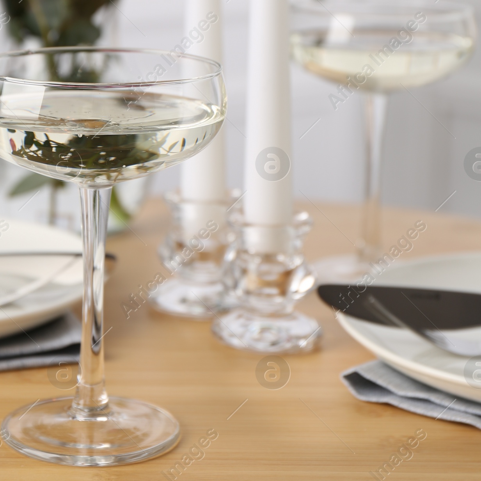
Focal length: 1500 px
real length of the second glass candle holder seen at 267,288 = 6.0 cm.
the second glass candle holder seen at 267,288 vs the glass base seen at 90,433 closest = The glass base.
length of the glass stem seen at 92,302 = 9.2 cm.
width (the glass stem seen at 92,302) = 0.8 cm.
measured depth of the coupe glass with white wine seen at 94,154 = 56.6 cm.
